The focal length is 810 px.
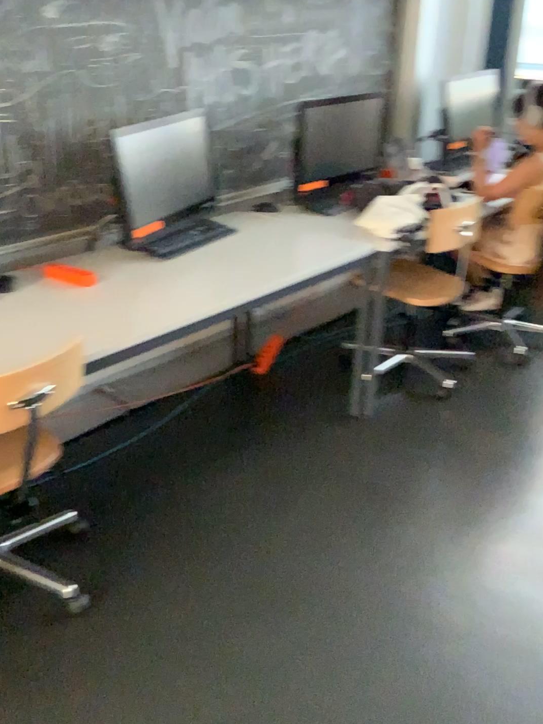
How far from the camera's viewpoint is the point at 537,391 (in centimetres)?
357

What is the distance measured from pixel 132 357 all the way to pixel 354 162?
1.77 metres

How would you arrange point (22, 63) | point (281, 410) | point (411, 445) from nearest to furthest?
point (22, 63) < point (411, 445) < point (281, 410)

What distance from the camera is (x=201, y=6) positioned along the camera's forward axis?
9.81 feet

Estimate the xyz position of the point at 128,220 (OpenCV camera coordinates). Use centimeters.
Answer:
(-49, -48, 274)

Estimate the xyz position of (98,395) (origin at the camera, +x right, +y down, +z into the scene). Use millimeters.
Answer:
(-717, 139, 3342)

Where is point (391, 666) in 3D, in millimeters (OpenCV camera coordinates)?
(306, 775, 2115)

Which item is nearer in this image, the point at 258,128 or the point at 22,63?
the point at 22,63

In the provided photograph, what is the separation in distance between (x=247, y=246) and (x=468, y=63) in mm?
2275

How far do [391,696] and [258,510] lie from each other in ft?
2.74

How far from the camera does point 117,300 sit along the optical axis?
2417 mm

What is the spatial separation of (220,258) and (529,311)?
1.98 meters

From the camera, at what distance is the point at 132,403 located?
11.0 feet

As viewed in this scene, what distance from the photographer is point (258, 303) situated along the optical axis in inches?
101

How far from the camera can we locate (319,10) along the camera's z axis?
3.50 m

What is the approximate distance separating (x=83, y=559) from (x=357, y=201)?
5.98 ft

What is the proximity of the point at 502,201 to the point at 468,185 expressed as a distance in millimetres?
163

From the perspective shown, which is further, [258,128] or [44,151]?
[258,128]

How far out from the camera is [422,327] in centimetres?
363

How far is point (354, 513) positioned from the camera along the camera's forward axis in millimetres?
2722

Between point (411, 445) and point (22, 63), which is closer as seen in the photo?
point (22, 63)

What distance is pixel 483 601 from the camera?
2.36 meters

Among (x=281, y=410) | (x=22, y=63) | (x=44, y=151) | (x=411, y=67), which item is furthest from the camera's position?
(x=411, y=67)
